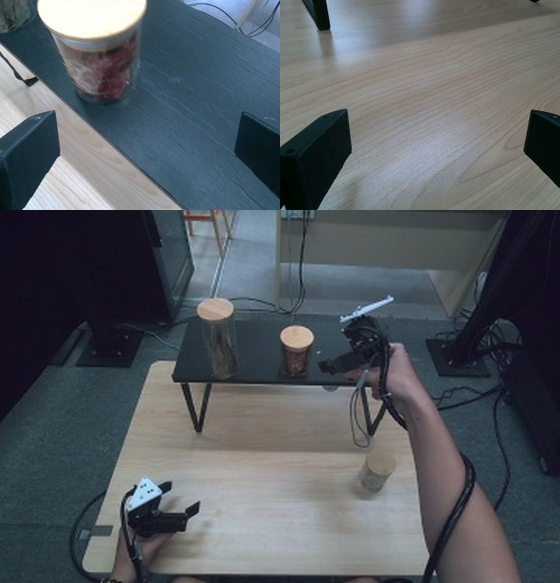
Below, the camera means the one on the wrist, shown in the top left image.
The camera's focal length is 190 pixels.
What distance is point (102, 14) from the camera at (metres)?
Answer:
around 0.104 m
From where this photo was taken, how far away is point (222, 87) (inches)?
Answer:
around 7.2 in
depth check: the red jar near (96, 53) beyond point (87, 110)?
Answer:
no
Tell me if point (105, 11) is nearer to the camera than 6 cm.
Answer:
no
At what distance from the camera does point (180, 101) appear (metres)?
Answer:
around 0.174 m
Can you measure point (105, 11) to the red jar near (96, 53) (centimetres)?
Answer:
around 2.4 cm
